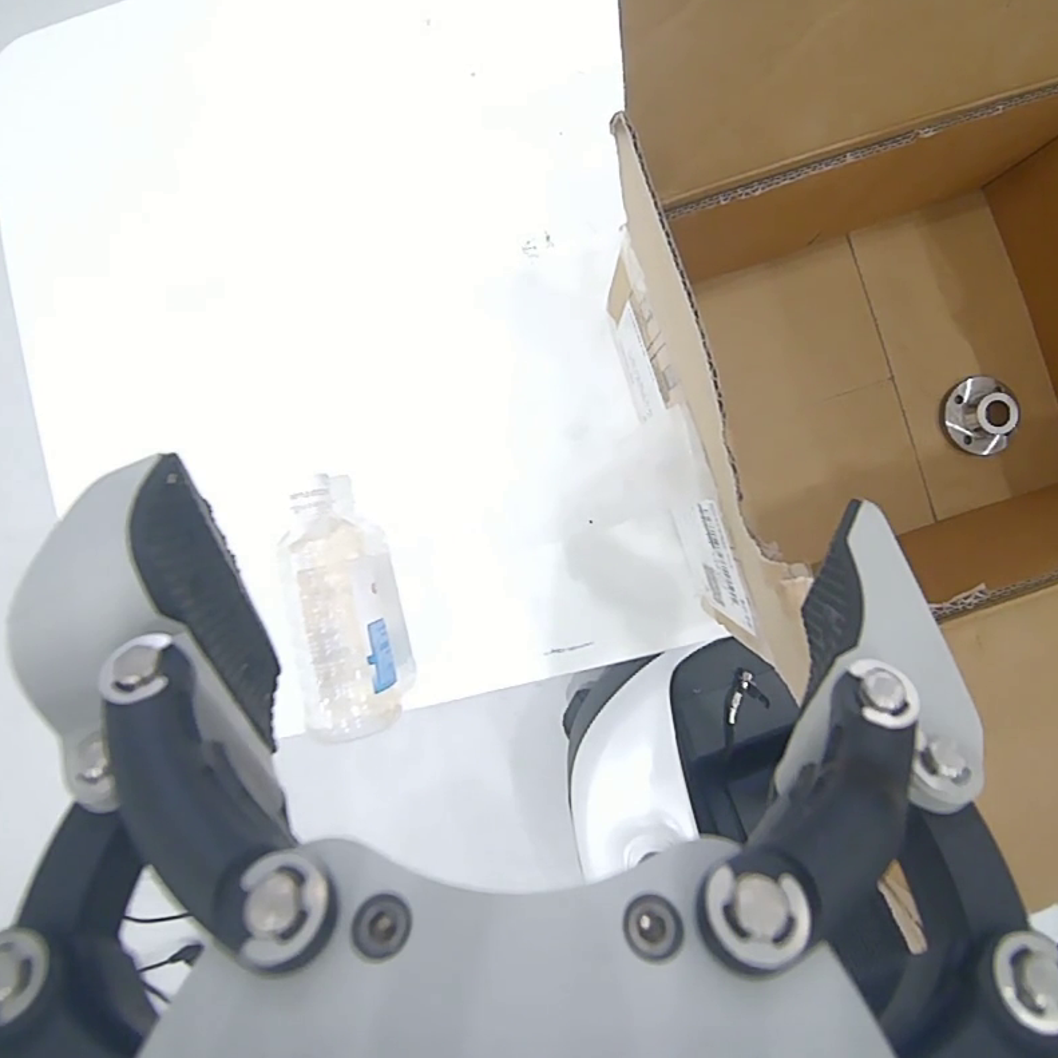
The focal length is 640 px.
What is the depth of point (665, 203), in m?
0.310
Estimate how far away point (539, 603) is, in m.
0.477
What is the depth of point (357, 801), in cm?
107.8
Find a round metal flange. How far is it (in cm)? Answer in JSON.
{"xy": [981, 413], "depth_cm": 43.6}
